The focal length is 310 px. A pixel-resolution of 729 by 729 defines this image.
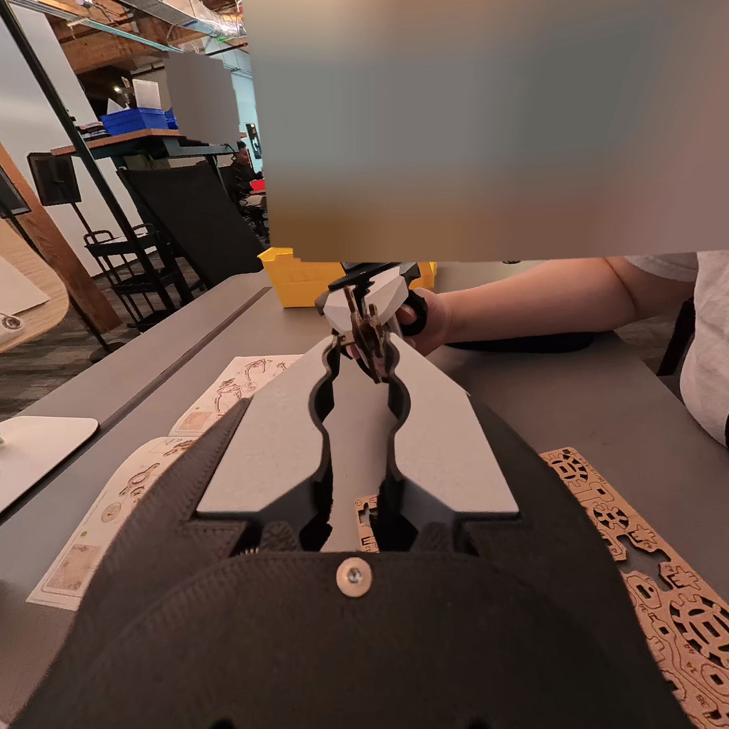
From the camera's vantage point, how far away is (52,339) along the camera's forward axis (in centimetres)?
264.8

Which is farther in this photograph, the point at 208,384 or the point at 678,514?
the point at 208,384

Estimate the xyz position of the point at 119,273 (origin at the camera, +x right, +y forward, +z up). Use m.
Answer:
(-3.083, 3.854, 1.146)

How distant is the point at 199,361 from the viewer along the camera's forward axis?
1.505 feet

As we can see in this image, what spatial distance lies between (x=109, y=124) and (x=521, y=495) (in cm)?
271.4

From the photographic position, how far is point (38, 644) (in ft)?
0.61

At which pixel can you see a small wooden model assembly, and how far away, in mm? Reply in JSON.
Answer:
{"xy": [367, 340], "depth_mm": 155}

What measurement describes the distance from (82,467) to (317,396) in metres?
0.35

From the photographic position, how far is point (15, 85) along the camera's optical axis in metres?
3.46

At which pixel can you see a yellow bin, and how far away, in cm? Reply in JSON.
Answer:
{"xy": [300, 280], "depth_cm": 53.5}

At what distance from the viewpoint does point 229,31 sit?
452.1 centimetres

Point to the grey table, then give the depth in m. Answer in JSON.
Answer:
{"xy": [552, 414], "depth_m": 0.280}

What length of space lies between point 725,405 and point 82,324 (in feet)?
12.76

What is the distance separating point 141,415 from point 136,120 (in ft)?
7.51

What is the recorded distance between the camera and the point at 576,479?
0.22 metres

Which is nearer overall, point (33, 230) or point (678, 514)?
point (678, 514)

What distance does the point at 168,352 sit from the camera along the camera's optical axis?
499 mm

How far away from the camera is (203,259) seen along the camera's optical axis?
904 millimetres

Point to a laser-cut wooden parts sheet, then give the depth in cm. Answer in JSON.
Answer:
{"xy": [650, 560], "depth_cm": 17.9}

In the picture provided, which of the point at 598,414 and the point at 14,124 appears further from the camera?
the point at 14,124

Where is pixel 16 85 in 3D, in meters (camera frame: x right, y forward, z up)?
(-3.937, 3.464, 3.163)
